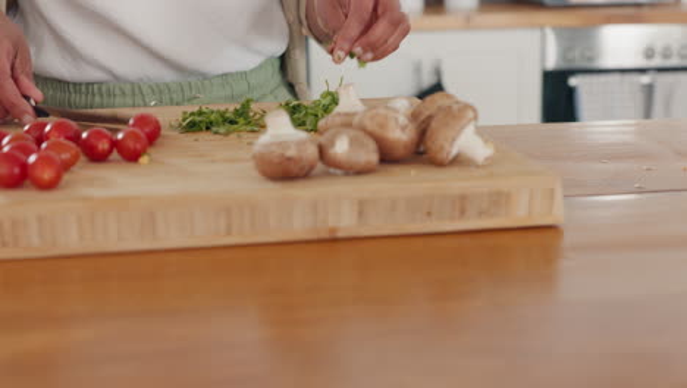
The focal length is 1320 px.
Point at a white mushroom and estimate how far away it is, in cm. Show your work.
Position in the image: (284, 149)
Edges: (264, 118), (303, 177)
Size in pixels = sqrt((303 - 264)^2 + (177 - 118)^2) = 71 px
Physical size: about 5.2 cm
Depth = focal length * physical size / size in pixels = 1320 * 5.2 / 71 = 96.7 cm
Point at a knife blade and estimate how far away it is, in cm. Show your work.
Position in the image: (81, 115)
Edges: (34, 109), (128, 121)
Size in pixels = sqrt((128 - 34)^2 + (121 - 109)^2) = 95 px
Physical size: about 8.9 cm
Depth = focal length * physical size / size in pixels = 1320 * 8.9 / 95 = 123.7 cm
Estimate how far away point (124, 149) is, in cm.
106.0
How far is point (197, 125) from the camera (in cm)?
119.0
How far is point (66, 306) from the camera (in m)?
0.878
